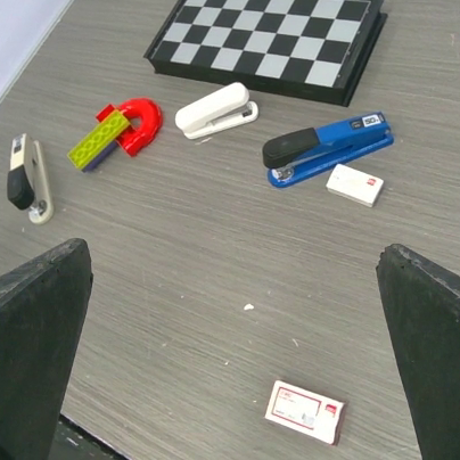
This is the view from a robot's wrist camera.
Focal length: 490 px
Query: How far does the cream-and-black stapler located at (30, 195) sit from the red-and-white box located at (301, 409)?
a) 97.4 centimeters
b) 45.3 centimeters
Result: b) 45.3 centimeters
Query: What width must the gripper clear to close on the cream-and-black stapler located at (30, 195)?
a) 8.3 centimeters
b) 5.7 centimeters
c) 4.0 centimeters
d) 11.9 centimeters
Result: b) 5.7 centimeters
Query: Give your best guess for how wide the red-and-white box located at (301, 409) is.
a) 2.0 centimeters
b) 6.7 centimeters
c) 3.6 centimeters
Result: c) 3.6 centimeters
